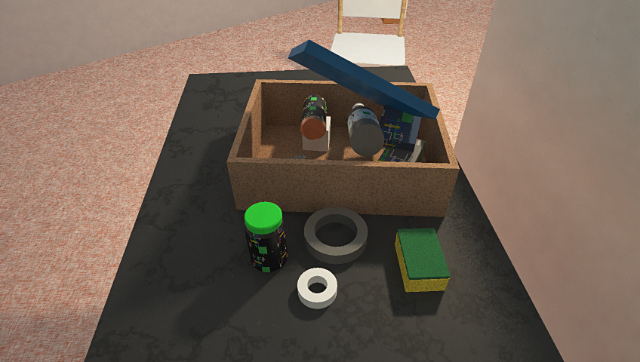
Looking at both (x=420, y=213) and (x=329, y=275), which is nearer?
(x=329, y=275)

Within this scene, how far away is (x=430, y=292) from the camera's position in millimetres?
627

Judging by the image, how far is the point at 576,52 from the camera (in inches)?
31.79

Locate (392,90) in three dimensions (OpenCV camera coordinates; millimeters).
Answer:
(124, -156, 676)

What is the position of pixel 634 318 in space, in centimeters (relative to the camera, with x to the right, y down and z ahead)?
(56.0, 24.6, 70.2)

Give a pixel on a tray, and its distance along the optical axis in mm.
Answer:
(359, 80), 660 mm

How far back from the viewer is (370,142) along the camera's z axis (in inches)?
27.37

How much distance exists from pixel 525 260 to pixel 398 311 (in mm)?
604

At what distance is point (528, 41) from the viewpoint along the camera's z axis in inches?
38.20

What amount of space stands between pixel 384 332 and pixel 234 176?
36.3 centimetres

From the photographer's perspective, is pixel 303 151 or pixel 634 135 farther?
pixel 303 151

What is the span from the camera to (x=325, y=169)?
684mm

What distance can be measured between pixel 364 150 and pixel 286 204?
0.595ft

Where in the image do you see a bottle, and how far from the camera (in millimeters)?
[364,131], 687 millimeters

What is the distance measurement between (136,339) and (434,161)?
0.606m

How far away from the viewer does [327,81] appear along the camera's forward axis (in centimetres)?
89.6

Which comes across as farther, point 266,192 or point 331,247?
point 266,192

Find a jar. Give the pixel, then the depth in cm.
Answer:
(266, 236), 59.3 cm

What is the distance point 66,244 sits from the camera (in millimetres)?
1842

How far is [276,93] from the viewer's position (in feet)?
2.994
